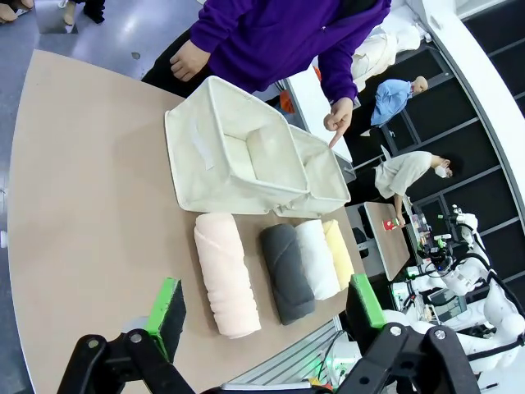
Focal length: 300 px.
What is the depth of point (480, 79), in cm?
344.5
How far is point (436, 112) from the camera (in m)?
4.150
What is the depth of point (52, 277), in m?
0.300
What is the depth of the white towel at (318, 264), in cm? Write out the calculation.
Actual span ≈ 20.6 cm
Opposite edges: (306, 221), (327, 297)
Apparent span = √((327 − 306)² + (297 − 221)²) = 79 px
Distance = focal length × actual span / apparent span = 300 × 20.6 / 79 = 78.2 cm
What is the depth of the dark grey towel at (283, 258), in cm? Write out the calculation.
Actual span ≈ 20.9 cm
Opposite edges: (274, 225), (299, 318)
Apparent span = √((299 − 274)² + (318 − 225)²) = 96 px
Distance = focal length × actual span / apparent span = 300 × 20.9 / 96 = 65.3 cm
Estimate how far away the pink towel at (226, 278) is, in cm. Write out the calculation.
Actual span ≈ 21.4 cm
Opposite edges: (211, 214), (240, 337)
Apparent span = √((240 − 211)² + (337 − 214)²) = 126 px
Distance = focal length × actual span / apparent span = 300 × 21.4 / 126 = 51.0 cm
